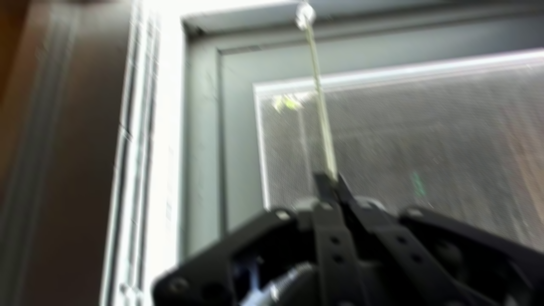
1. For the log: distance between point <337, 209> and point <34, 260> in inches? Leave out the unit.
6.8
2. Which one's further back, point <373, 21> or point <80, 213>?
point <373, 21>
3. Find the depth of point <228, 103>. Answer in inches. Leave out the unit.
10.5
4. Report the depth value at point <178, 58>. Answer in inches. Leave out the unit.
10.2
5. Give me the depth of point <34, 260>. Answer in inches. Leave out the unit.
7.0
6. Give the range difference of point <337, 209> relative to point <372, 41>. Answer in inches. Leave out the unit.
-6.0
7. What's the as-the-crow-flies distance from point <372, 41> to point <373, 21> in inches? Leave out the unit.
0.6
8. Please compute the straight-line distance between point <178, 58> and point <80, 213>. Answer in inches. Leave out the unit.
5.5
